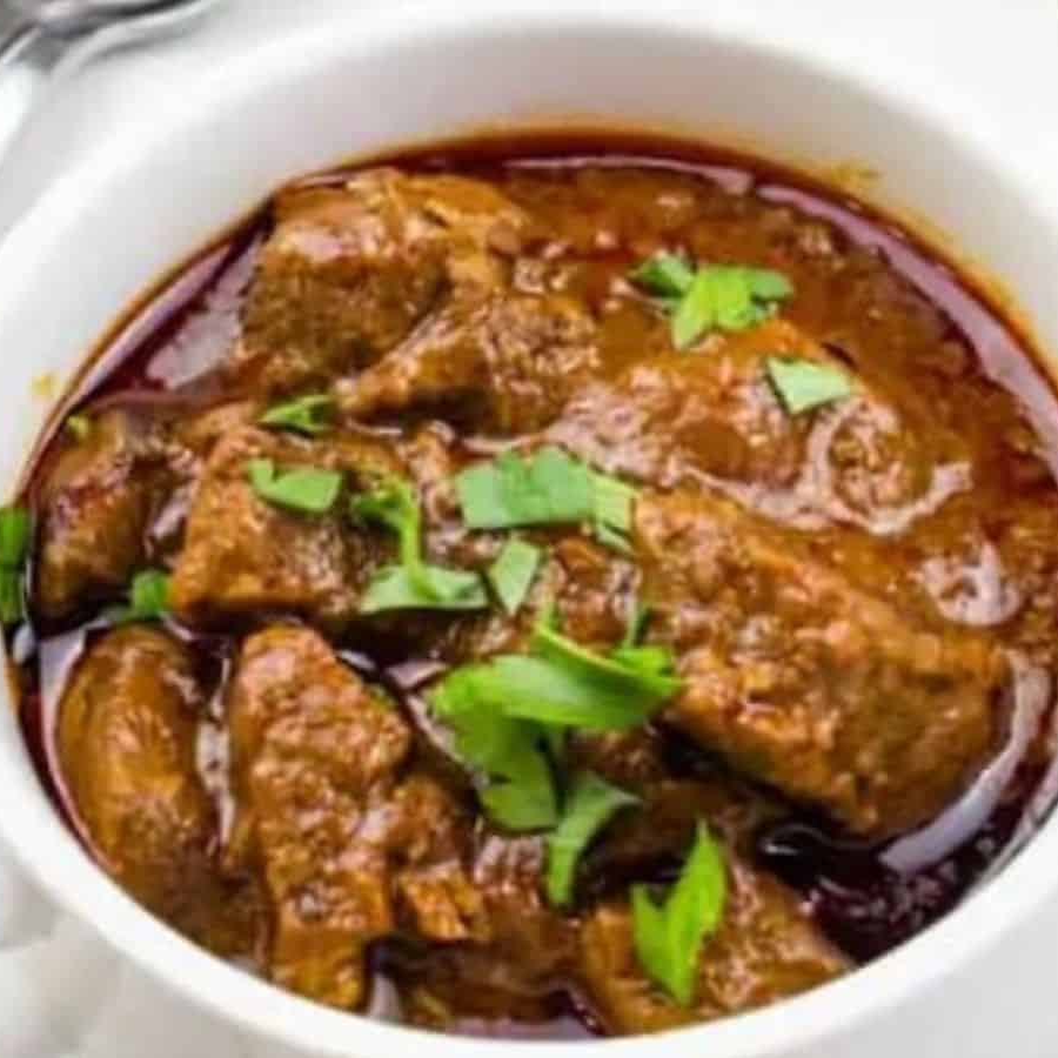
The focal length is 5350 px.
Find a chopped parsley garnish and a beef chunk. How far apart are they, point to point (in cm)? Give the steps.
Chopped parsley garnish: pixel (542, 714), depth: about 49.9 cm
Beef chunk: pixel (765, 441), depth: about 52.7 cm
Gap in the image plane: about 3.4 cm
Depth gap = 52.7 - 49.9 = 2.8 cm
Straight-line distance = sqrt(gap in the image plane^2 + depth gap^2) = sqrt(3.4^2 + 2.8^2) = 4.4 cm
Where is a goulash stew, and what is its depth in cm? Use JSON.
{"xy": [561, 586], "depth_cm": 51.3}
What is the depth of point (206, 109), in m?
0.543
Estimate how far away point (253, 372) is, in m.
0.538
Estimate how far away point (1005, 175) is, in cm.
54.2
